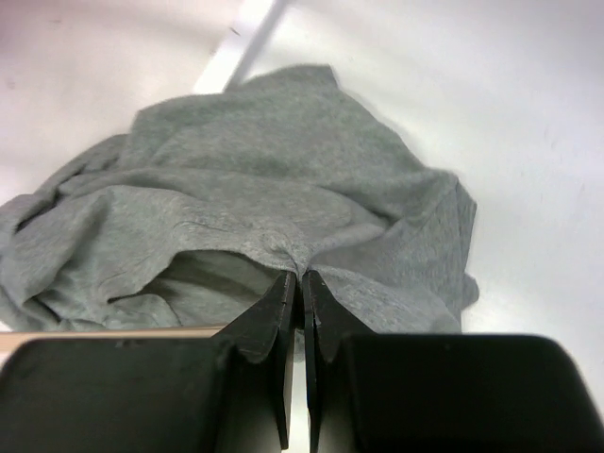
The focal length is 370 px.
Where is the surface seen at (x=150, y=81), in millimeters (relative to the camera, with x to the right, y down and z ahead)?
(-159, -154, 397)

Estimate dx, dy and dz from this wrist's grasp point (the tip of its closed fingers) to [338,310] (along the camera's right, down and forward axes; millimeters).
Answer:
(10, 1, -52)

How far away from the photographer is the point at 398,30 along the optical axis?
0.380m

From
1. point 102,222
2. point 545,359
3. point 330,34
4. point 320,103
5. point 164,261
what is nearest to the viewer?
point 545,359

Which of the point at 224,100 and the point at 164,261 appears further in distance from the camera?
the point at 224,100

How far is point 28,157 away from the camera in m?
0.398

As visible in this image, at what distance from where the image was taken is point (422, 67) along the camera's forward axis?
1.222ft

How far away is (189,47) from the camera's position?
0.398 meters

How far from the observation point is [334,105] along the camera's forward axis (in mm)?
345

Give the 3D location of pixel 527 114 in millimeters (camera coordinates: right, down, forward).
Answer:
(222, -107, 357)

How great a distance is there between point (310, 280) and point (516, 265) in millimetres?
295

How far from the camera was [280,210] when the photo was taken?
308mm

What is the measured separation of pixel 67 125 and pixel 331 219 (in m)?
0.312

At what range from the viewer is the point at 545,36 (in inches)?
14.39

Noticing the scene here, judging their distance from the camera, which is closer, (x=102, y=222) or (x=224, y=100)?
(x=102, y=222)

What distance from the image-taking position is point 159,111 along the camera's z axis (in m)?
0.345

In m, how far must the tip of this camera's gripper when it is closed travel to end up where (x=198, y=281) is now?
0.180

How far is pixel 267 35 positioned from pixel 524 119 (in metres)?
0.272

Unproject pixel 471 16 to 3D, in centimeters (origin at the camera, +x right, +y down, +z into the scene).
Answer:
(17.6, -21.3, 37.5)

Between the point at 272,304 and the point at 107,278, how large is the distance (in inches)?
9.78

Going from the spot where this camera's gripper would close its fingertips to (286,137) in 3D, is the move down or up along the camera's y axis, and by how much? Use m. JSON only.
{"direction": "up", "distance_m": 0.099}

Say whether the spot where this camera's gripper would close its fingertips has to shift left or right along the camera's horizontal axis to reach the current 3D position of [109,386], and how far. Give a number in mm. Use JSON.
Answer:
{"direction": "left", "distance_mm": 16}

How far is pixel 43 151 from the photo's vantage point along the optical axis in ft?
1.304

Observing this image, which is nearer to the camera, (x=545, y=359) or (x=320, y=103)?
(x=545, y=359)

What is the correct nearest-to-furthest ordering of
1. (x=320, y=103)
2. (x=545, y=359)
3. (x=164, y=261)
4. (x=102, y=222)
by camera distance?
(x=545, y=359)
(x=164, y=261)
(x=102, y=222)
(x=320, y=103)

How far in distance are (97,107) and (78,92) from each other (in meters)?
0.030

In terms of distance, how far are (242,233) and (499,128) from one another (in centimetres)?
26.8
